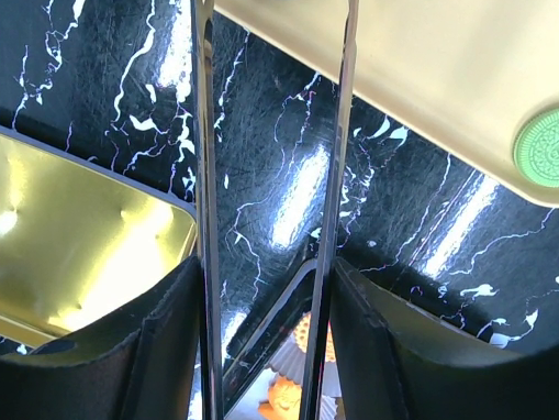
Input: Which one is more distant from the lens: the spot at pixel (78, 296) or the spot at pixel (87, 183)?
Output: Farther: the spot at pixel (78, 296)
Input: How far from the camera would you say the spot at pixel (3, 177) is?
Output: I'd estimate 28.5 cm.
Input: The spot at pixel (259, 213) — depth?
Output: 28.0 cm or so.
